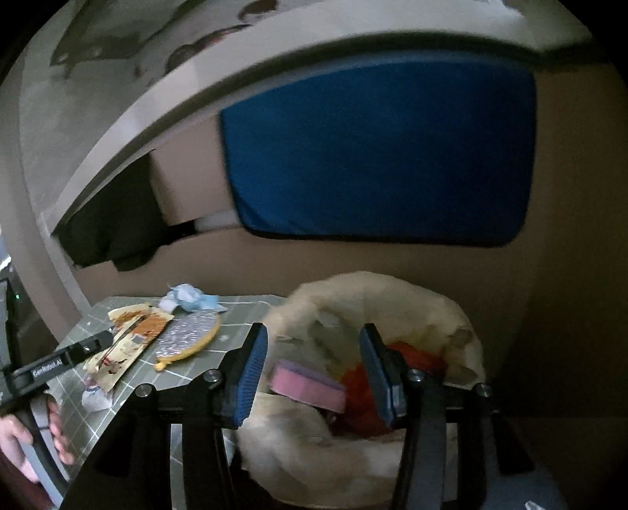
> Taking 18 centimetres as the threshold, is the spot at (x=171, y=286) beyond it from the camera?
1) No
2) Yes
2) Yes
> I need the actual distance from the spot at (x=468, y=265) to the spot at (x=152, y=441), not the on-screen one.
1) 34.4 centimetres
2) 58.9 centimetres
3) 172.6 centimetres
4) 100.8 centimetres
1) 34.4 centimetres
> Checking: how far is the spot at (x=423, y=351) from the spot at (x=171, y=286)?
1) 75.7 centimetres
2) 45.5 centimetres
2) 45.5 centimetres
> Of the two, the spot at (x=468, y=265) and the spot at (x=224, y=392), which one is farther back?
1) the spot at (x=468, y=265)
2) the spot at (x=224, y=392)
1) the spot at (x=468, y=265)
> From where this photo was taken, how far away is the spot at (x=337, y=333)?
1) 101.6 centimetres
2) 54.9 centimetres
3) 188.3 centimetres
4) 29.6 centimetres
4) 29.6 centimetres
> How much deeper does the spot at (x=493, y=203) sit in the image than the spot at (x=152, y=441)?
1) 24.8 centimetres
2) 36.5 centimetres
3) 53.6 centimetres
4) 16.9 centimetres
4) 16.9 centimetres
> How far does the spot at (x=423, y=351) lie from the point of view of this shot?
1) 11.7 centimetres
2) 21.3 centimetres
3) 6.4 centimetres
2) 21.3 centimetres
